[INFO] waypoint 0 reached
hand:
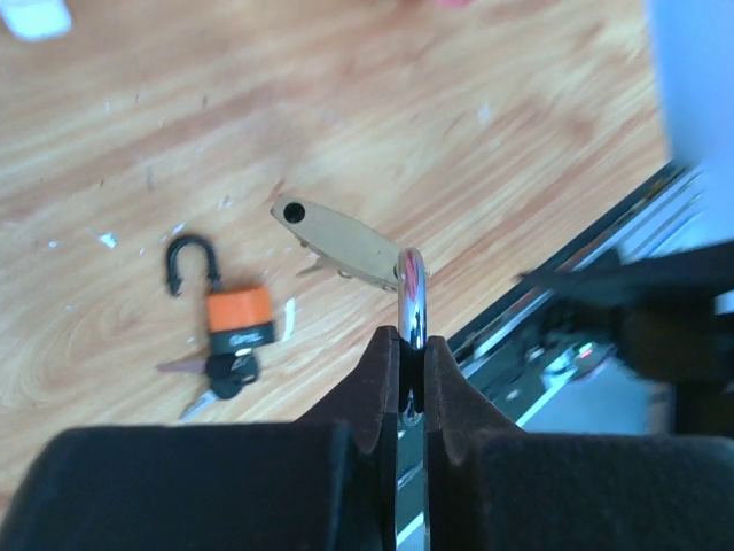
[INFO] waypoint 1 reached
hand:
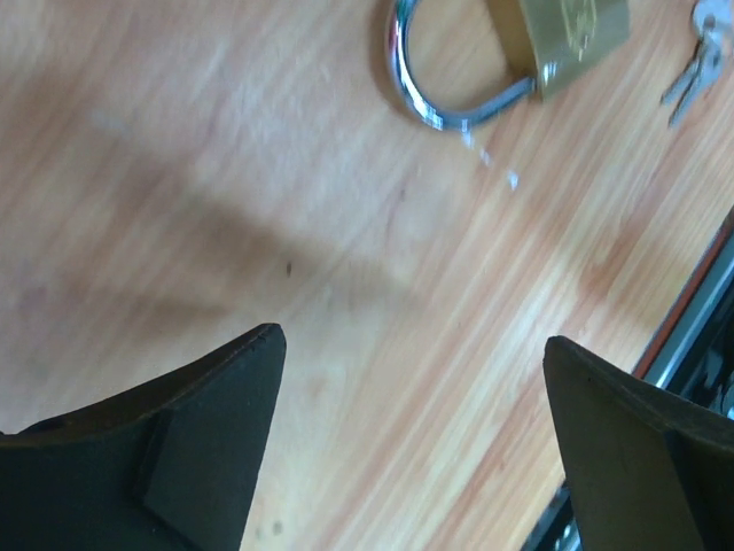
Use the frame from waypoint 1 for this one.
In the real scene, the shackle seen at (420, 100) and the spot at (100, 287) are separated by 11 centimeters, point to point.
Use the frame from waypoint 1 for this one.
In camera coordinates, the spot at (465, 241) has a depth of 20 centimeters.
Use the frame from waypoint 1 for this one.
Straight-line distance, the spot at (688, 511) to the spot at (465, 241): 14 centimeters.
